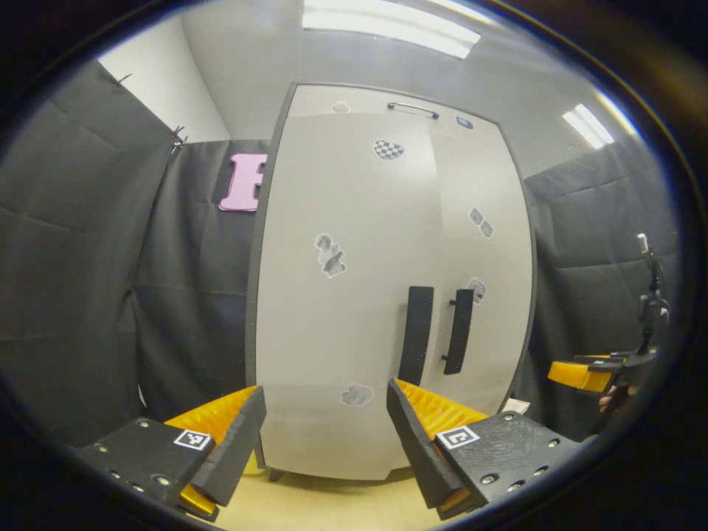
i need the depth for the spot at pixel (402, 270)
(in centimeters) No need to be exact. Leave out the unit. 34
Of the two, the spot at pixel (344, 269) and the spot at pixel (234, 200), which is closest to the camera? spot at pixel (344, 269)
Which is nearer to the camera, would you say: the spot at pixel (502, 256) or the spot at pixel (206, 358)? spot at pixel (502, 256)
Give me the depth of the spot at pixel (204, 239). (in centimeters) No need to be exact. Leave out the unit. 80
